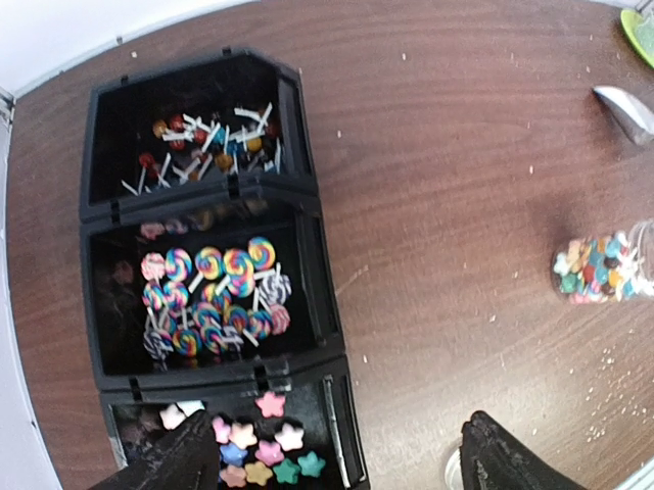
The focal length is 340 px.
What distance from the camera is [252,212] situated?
0.246 m

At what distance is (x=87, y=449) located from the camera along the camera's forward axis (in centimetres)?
24.9

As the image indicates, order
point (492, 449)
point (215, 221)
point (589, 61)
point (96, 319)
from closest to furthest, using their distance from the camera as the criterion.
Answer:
point (492, 449), point (96, 319), point (215, 221), point (589, 61)

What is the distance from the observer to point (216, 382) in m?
0.197

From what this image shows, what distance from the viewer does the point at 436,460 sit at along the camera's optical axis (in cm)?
26.7

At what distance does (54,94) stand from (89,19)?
103 millimetres

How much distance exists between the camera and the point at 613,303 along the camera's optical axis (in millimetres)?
295

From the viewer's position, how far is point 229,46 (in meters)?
0.315

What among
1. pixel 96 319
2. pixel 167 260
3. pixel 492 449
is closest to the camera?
pixel 492 449

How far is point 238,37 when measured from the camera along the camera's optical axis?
317mm

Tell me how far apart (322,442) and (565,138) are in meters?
0.407

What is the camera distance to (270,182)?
220mm

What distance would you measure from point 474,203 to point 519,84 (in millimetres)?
173

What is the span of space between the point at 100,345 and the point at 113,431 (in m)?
0.062

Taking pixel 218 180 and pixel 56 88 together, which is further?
pixel 56 88

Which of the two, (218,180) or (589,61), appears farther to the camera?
(589,61)

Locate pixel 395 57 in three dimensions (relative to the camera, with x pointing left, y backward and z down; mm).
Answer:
(-64, -320, -210)

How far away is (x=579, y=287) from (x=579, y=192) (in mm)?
121

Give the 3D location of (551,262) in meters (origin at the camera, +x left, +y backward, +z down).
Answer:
(-0.215, -0.298, 0.008)

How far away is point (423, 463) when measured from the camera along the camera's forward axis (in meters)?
0.266

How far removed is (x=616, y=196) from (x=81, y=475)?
2.239 feet

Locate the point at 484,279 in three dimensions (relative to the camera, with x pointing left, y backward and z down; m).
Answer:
(-0.135, -0.292, 0.022)
